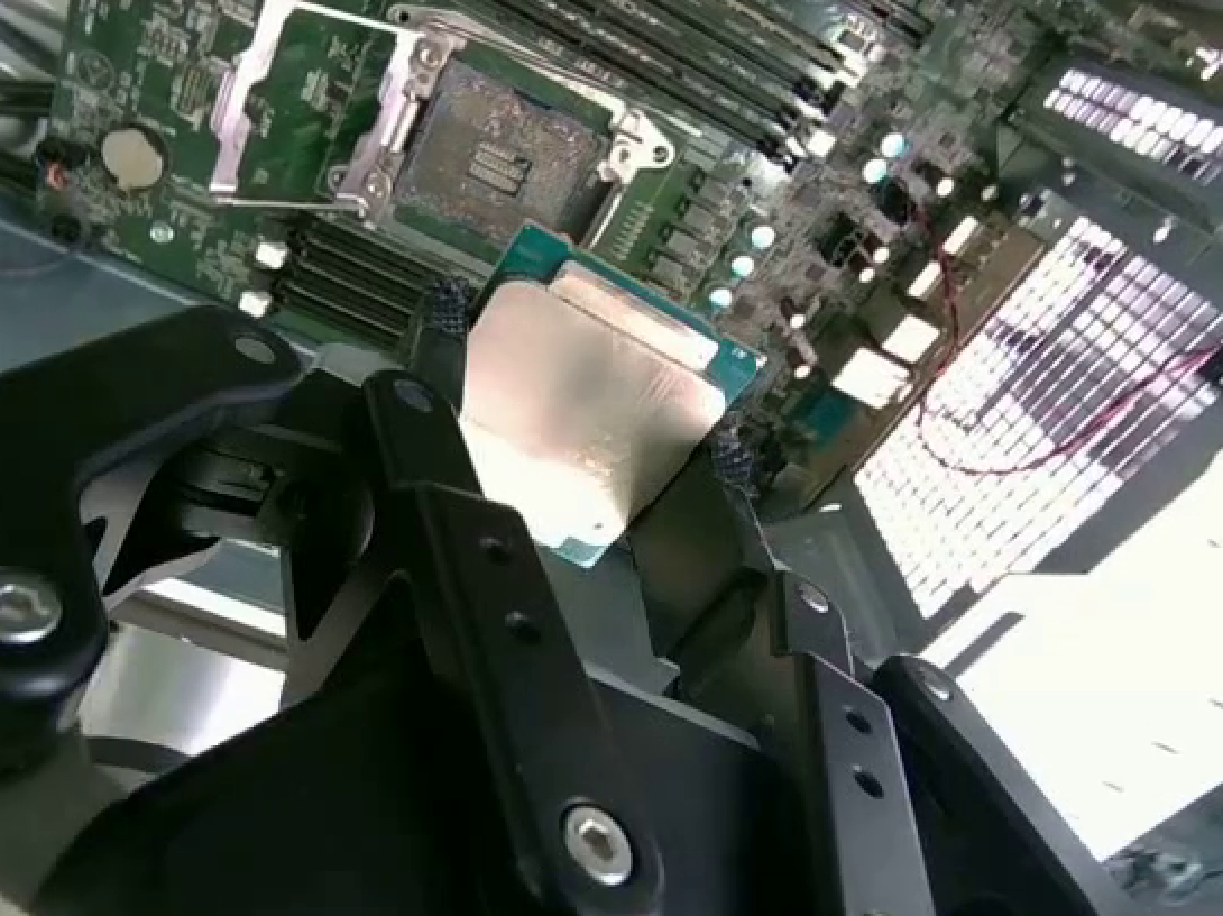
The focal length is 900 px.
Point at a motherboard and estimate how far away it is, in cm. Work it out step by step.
Position in the image: (313, 129)
Edge pixels: (43, 204), (1006, 204)
Apparent size = 1006 - 43 = 963 px
Physical size ≈ 33.3 cm
Distance = focal length * physical size / apparent size = 900 * 33.3 / 963 = 31.1 cm
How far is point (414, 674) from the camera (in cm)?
7.7
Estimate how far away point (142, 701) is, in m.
0.380
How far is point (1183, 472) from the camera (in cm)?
20.2
